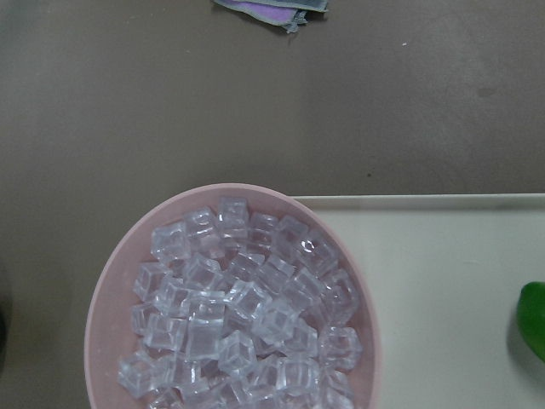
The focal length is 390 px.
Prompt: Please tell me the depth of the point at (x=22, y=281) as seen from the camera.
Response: Around 17.3 in.

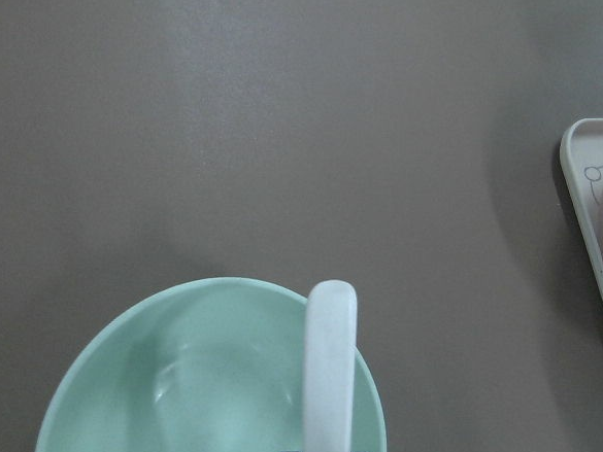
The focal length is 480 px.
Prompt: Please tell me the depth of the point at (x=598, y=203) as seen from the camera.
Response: Around 14.5 in.

